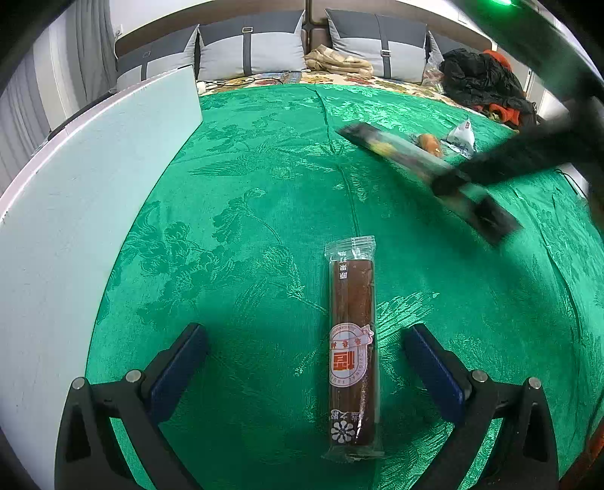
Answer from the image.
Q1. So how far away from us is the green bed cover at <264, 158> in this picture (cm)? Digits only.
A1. 20.8

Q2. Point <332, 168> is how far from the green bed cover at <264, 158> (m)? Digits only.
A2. 0.066

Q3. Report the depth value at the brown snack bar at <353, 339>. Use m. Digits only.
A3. 0.097

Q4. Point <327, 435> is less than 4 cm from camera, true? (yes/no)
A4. no

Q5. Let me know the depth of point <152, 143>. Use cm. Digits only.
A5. 17.4

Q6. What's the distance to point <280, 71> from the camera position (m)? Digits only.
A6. 0.859

